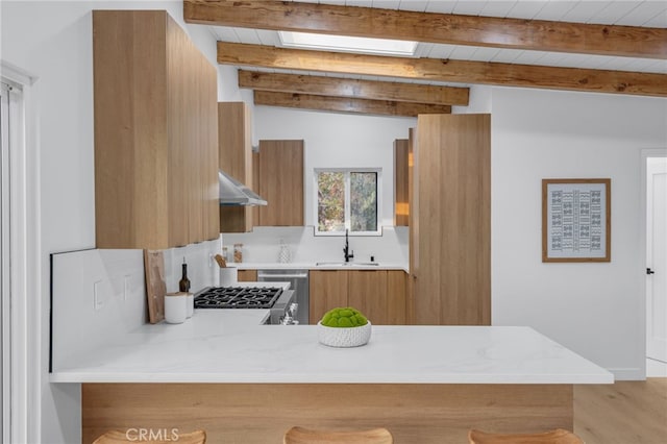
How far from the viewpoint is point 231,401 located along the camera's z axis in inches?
79.2

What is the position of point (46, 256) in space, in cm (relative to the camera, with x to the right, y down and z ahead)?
(-106, 13, 181)

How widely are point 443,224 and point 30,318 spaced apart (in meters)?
3.51

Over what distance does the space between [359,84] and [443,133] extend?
1.19 m

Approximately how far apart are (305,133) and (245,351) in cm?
459

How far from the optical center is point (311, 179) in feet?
21.1

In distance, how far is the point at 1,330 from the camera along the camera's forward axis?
167 centimetres

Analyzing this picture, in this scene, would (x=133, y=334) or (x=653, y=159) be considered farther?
(x=653, y=159)

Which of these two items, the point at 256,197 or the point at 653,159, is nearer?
the point at 256,197

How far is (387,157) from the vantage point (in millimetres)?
6371

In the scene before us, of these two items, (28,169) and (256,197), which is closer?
(28,169)

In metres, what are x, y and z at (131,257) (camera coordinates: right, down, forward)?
(-1.05, 0.19, 2.55)

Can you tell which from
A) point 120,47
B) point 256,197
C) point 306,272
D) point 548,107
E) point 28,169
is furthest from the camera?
point 306,272

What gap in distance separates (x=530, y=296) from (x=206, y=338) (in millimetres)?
3258

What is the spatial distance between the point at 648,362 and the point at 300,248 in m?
4.06

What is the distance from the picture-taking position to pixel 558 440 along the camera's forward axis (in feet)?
5.80

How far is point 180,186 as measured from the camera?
7.32ft

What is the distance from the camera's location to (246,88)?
210 inches

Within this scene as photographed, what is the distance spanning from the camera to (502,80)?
414 cm

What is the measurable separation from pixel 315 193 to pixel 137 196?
444 centimetres

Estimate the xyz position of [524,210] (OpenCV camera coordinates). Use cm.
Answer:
(176, -11, 452)

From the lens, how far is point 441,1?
2.96 meters

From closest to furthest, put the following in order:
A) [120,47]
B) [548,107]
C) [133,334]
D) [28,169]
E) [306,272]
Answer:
[28,169] → [120,47] → [133,334] → [548,107] → [306,272]
